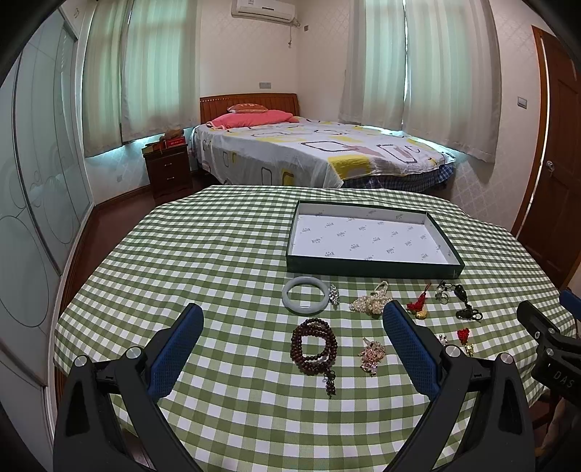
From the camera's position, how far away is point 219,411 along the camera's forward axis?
17.7cm

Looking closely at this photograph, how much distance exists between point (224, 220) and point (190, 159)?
211.9 centimetres

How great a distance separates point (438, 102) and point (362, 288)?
6.025ft

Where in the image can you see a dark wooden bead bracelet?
(314,345)

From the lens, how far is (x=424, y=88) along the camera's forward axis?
127.4cm

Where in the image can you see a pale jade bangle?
(306, 298)

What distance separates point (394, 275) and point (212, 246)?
339mm

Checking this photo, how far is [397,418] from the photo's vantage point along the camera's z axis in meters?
0.17

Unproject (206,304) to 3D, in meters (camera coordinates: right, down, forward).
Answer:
(-0.130, 0.090, 0.304)

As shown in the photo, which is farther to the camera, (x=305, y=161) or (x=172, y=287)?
(x=305, y=161)

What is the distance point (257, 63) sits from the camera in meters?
2.12

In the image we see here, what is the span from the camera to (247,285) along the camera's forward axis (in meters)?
0.34

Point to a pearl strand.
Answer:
(370, 303)

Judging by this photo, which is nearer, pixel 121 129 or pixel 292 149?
pixel 292 149

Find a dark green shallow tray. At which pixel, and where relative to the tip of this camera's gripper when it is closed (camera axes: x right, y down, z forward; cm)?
[367,271], offset (11.8, 1.0, 21.3)

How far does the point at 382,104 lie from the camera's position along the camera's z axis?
1673 millimetres

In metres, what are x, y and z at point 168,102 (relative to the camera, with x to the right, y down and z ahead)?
(-1.325, -1.487, 1.727)

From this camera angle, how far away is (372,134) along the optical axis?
5.187 feet

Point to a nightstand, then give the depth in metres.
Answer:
(169, 171), 1.873 metres

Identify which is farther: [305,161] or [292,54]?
[292,54]

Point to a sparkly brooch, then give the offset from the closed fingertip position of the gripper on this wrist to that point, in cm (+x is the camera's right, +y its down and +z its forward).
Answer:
[371, 354], offset (9.5, 10.1, 10.4)

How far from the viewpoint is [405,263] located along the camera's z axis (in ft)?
1.07

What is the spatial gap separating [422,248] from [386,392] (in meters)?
0.32
